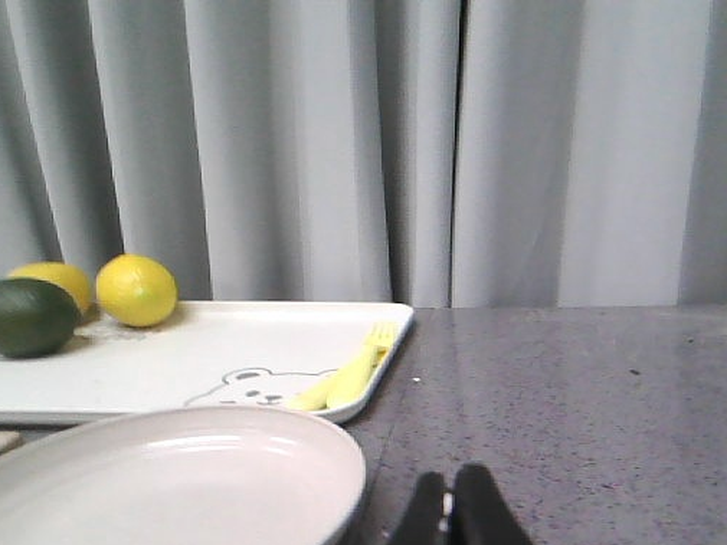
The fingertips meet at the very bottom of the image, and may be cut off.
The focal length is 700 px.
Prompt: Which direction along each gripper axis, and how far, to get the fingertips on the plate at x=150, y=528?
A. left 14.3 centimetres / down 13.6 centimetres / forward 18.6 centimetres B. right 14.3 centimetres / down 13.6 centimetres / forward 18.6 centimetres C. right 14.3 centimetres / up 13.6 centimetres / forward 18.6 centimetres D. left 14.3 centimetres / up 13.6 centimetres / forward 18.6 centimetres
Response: A

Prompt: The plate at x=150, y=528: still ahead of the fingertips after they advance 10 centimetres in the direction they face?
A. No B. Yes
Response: B

